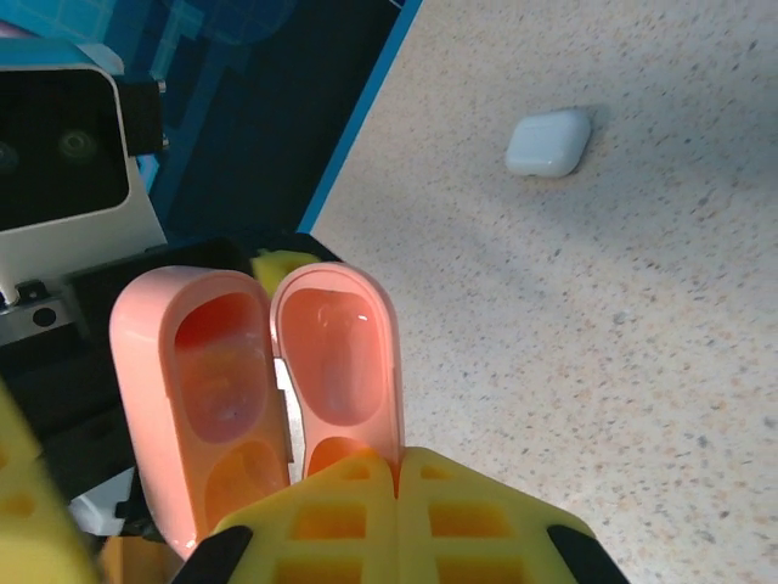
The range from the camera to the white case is 309 mm.
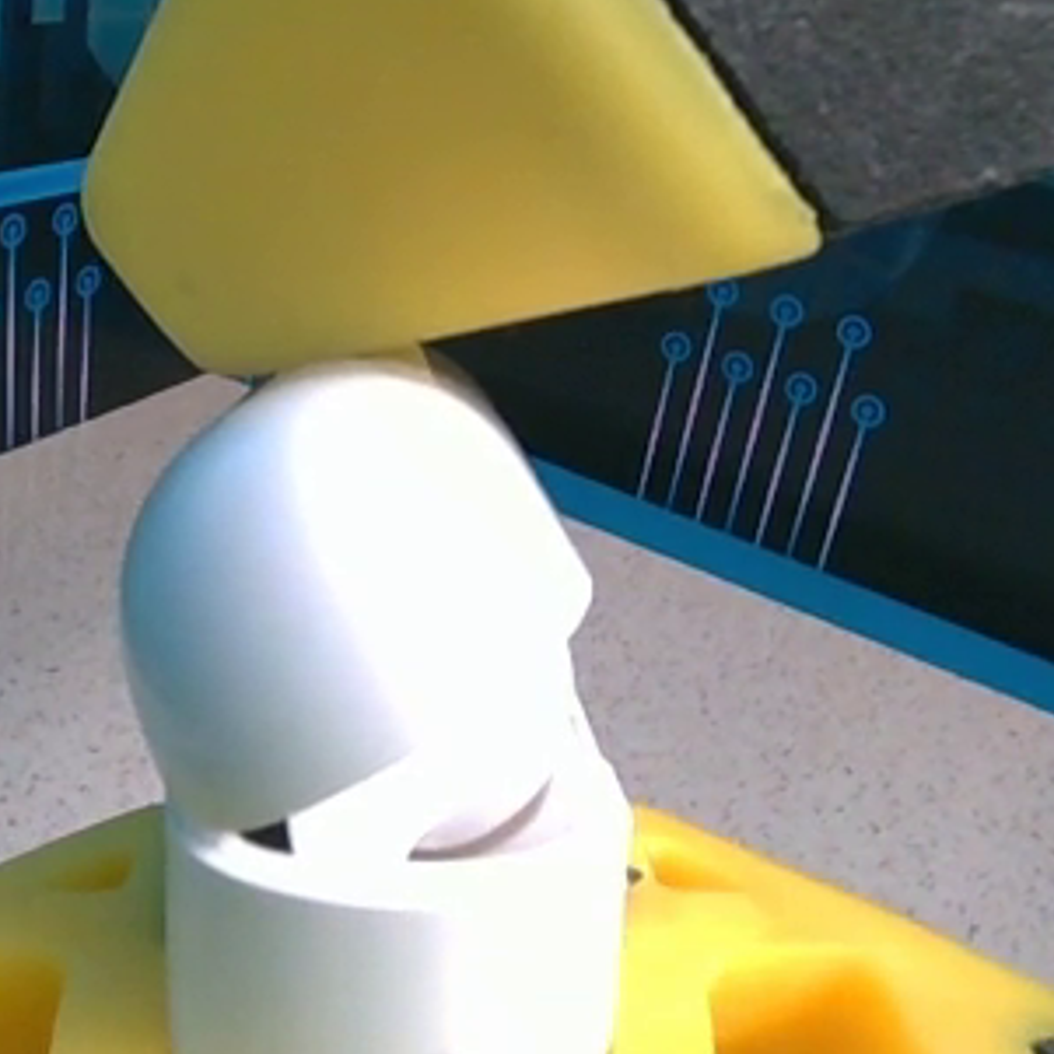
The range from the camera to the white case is 51 mm.
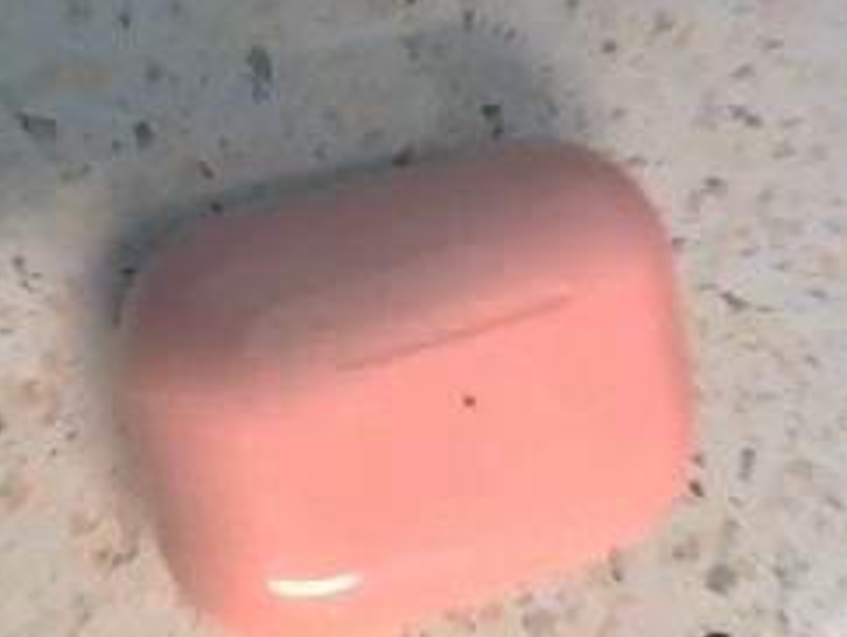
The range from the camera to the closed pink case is 129 mm.
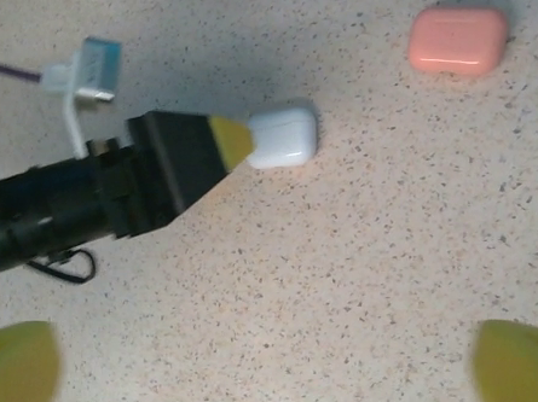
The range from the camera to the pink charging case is 300 mm.
